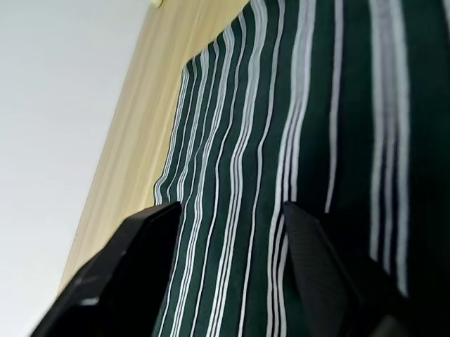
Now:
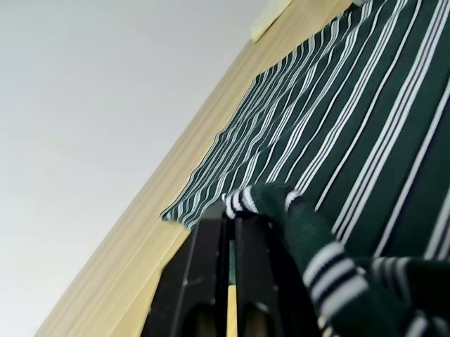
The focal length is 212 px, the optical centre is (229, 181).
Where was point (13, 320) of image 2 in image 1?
out of view
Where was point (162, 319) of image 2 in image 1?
on the gripper
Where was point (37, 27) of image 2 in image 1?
out of view
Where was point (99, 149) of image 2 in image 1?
out of view
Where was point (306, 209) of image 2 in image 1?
on the gripper
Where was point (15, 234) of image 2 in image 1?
out of view
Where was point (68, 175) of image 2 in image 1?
out of view
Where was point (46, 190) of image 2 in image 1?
out of view
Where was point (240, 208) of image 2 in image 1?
moved
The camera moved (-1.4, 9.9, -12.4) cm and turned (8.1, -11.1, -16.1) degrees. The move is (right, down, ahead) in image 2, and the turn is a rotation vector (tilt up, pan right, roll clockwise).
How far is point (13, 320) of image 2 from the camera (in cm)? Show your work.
In image 1: out of view, so can't triangulate
Depth ~ 54.3 cm
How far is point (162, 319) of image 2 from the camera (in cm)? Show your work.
In image 1: it moves with the camera, so can't triangulate
Depth ~ 5.0 cm
